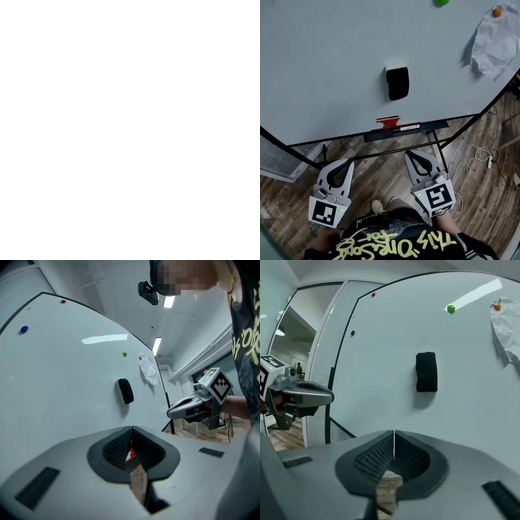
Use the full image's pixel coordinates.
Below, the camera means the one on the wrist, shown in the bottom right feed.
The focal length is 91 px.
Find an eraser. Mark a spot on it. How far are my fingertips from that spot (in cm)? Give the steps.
Where the fingertips would meet: pixel (387, 428), depth ~ 10.7 cm
Eraser: pixel (426, 371), depth ~ 22.5 cm
Ahead = object depth - fingertip depth = 22.5 - 10.7 = 11.8 cm
Right of the fingertips ~ 9.3 cm
Down from the fingertips ~ -8.7 cm
Distance = sqrt(ahead**2 + right**2 + down**2) = sqrt(11.8**2 + 9.3**2 + (-8.7)**2) = 17.4 cm
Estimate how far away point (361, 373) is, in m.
0.392
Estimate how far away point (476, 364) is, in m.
0.196
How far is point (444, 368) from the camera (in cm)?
23.8
